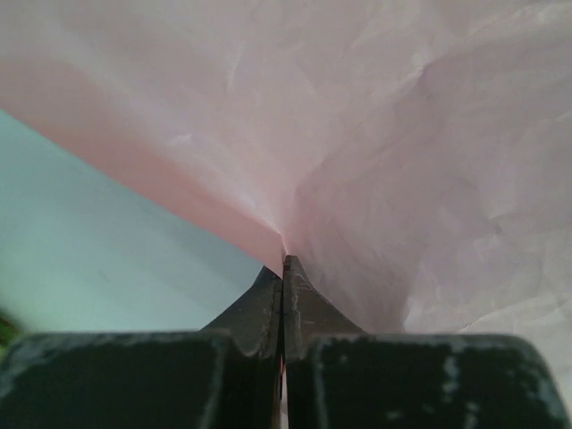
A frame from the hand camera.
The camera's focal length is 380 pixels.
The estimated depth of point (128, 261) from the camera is 21.0 cm.
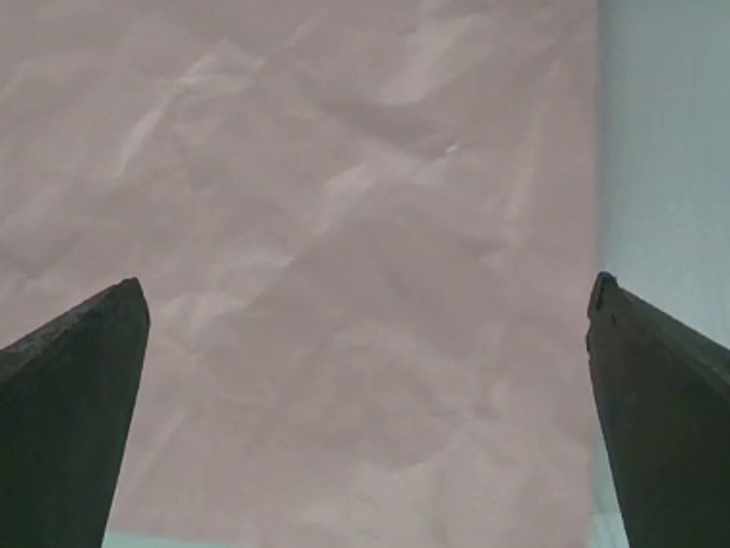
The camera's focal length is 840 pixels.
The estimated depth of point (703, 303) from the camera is 22.5 cm.
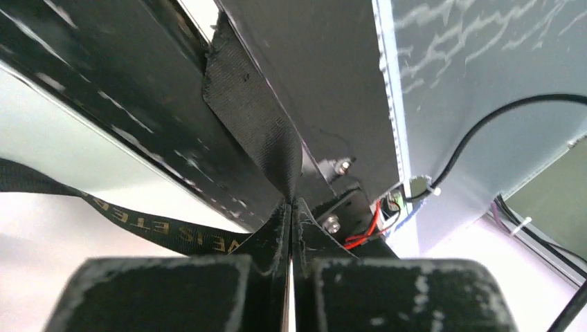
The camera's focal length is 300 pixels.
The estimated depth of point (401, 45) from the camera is 15.9 cm.
